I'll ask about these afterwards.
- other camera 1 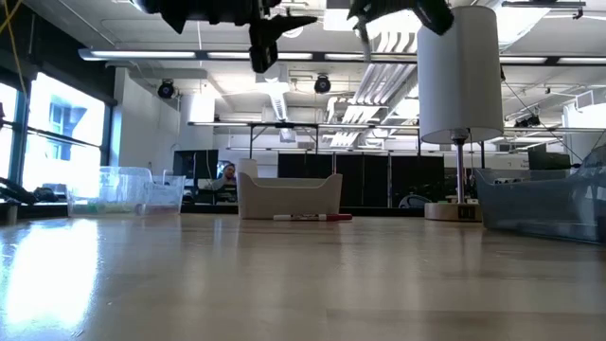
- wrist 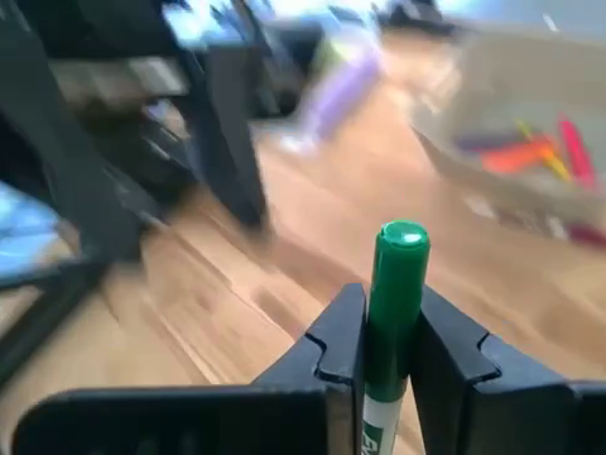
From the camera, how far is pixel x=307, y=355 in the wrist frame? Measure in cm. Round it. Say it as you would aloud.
Seven centimetres.

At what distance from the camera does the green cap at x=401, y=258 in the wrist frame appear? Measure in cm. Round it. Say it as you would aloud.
Seven centimetres.

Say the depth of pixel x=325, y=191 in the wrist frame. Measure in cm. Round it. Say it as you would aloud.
Forty-nine centimetres.

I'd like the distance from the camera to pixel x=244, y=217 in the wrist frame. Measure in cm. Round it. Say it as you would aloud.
Thirteen centimetres.

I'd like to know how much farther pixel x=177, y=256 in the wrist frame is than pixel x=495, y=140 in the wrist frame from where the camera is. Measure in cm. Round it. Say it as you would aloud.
Fifteen centimetres.

